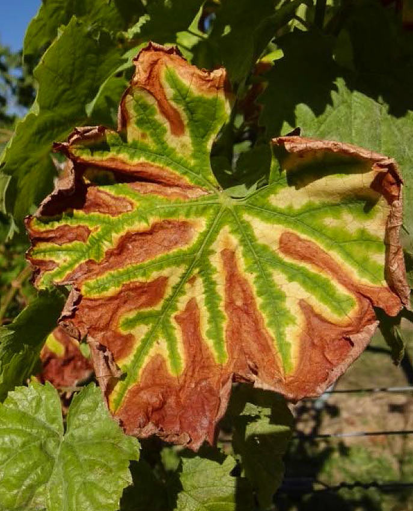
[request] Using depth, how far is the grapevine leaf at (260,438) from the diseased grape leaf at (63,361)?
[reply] Around 9.2 cm, point to point.
